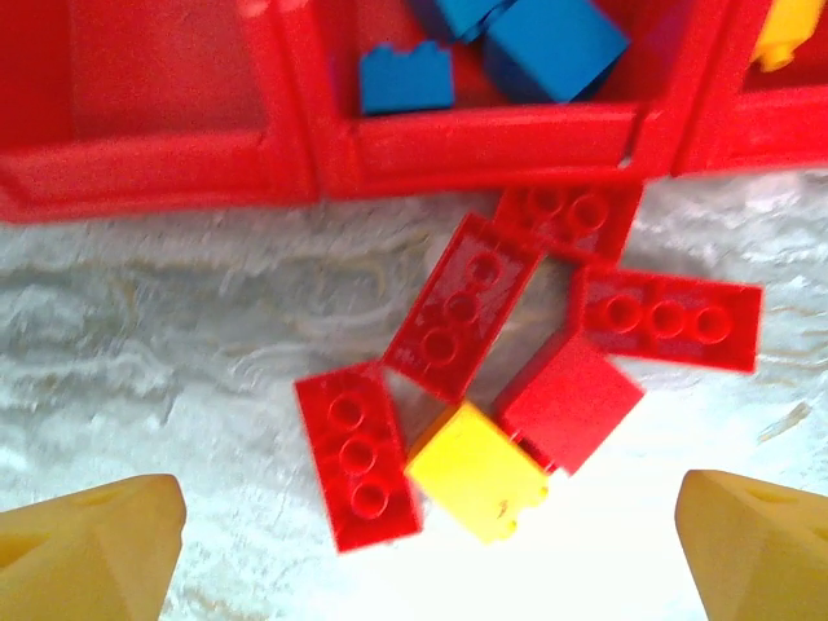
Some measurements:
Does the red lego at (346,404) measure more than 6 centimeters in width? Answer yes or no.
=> no
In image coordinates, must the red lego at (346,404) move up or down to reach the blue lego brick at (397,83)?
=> up
